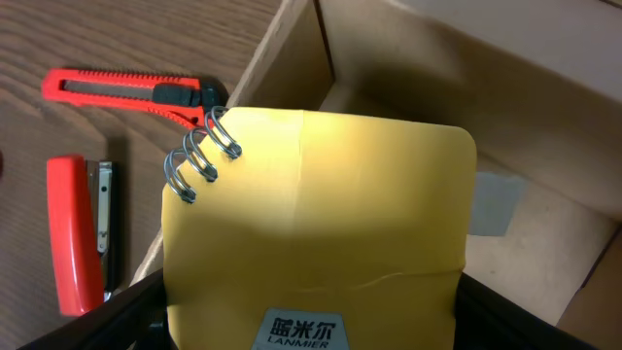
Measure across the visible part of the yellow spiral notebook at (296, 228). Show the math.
Physical span ≈ 7.9 cm
Endpoints: (162, 228), (467, 228)
Span in pixels = 467 − 162 = 305 px
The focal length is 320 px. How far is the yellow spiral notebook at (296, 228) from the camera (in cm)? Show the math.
Depth = focal length × physical span ÷ span in pixels = 320 × 7.9 ÷ 305 = 8.3 cm
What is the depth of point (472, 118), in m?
0.156
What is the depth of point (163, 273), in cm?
8.2
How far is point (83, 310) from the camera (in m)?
0.193
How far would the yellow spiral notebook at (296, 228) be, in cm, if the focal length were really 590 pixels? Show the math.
Depth = focal length × physical span ÷ span in pixels = 590 × 7.9 ÷ 305 = 15.3 cm
